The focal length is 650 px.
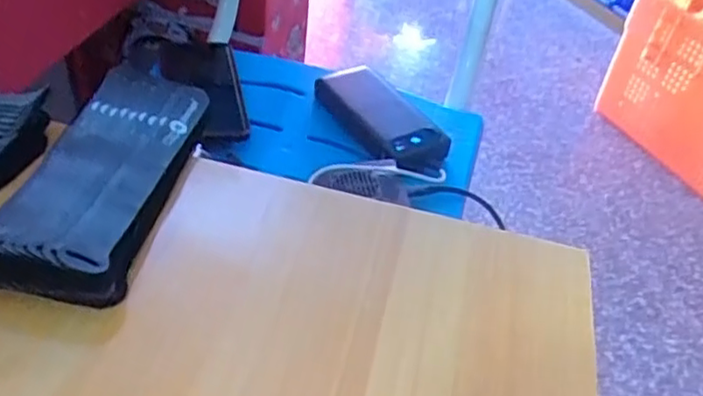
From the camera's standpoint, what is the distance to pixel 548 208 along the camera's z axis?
1383 mm

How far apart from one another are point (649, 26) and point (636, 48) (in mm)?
162

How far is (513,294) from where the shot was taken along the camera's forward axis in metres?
0.416

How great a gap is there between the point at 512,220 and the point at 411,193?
0.770 meters

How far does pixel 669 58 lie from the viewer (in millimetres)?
2244

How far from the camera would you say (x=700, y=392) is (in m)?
1.044

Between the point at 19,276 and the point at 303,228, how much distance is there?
0.594ft

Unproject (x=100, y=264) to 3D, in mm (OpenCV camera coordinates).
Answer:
(-147, 39, 378)

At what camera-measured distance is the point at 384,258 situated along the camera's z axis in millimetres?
447

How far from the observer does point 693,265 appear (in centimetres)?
133.0

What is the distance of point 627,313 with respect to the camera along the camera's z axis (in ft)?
3.785

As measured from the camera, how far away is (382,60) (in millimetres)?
2436

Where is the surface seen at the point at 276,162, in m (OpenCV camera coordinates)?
(-0.080, -0.038, 0.689)

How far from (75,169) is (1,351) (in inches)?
5.61

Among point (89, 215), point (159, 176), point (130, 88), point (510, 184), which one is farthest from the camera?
point (510, 184)

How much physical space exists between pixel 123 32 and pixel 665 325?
4.228 feet

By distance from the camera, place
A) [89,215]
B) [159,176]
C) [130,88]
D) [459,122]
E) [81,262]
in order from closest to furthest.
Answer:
[81,262]
[89,215]
[159,176]
[130,88]
[459,122]

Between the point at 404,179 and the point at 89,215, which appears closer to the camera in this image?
the point at 89,215

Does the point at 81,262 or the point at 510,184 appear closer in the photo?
the point at 81,262

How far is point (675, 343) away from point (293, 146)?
0.805m

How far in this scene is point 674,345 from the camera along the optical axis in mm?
1114

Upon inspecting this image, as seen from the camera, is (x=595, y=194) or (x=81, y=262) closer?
(x=81, y=262)

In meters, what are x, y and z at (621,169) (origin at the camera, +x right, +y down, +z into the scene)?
(0.692, -0.073, 1.665)
